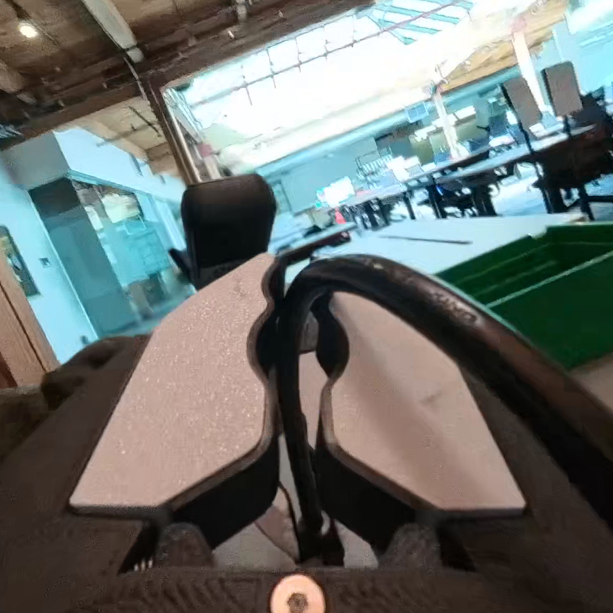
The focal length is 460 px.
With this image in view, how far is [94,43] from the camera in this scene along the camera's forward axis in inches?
178.17

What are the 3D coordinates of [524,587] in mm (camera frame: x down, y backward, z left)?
(34, -57, -26)

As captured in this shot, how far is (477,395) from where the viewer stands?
8.3cm

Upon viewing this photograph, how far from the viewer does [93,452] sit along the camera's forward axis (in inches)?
2.81

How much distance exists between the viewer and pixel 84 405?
80mm

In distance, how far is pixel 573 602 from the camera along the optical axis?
5.6 centimetres

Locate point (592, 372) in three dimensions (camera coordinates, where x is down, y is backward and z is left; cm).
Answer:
(6.3, -46.0, -28.1)

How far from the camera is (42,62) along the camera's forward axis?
177.67 inches

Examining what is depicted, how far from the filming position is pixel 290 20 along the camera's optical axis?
15.834 feet

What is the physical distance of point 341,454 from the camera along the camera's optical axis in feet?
0.24

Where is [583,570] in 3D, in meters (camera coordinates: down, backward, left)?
(0.033, -0.059, -0.034)

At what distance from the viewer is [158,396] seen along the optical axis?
0.267ft
